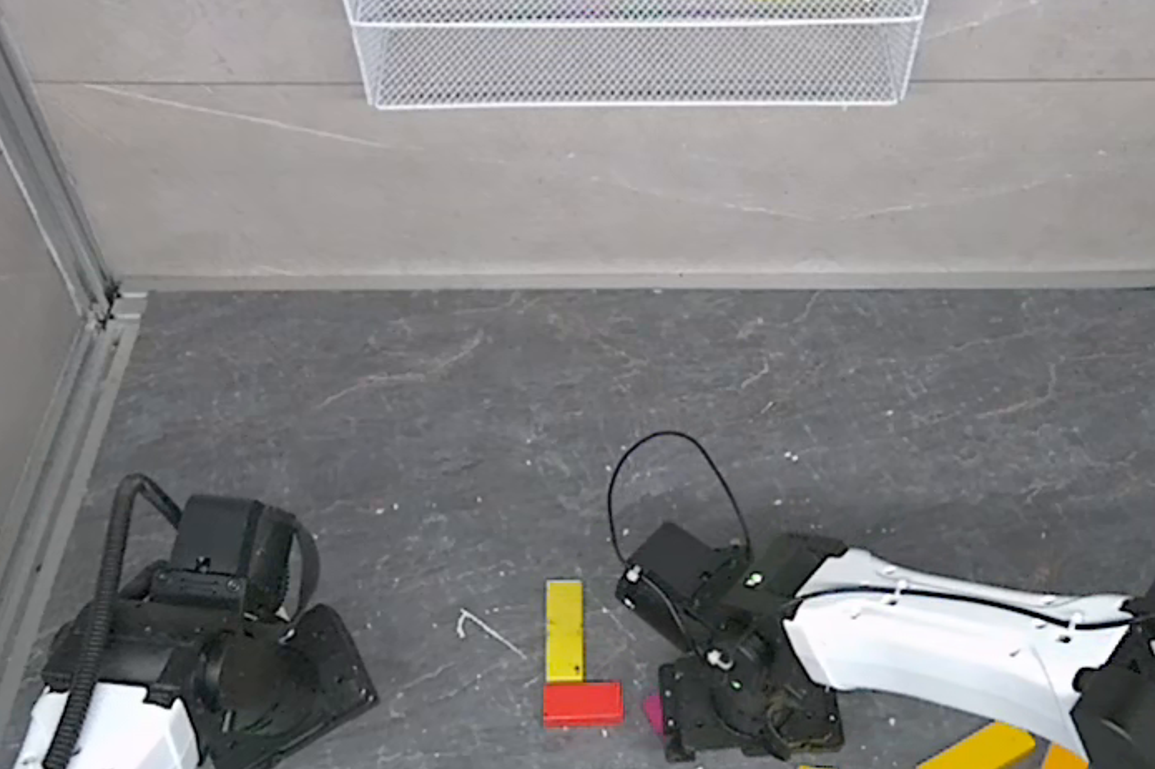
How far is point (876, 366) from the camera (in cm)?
117.0
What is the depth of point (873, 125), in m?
1.12
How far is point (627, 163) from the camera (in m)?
1.16
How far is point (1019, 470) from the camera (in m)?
1.09
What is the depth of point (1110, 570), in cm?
102.3
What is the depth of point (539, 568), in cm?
102.4
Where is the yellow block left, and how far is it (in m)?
(565, 598), 0.987 m
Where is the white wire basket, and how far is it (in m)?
(720, 4), 0.908 m
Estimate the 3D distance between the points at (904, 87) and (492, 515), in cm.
49.4
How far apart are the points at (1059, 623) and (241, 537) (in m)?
0.41
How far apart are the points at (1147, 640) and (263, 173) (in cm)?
91.1
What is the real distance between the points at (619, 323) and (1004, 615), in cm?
67.9
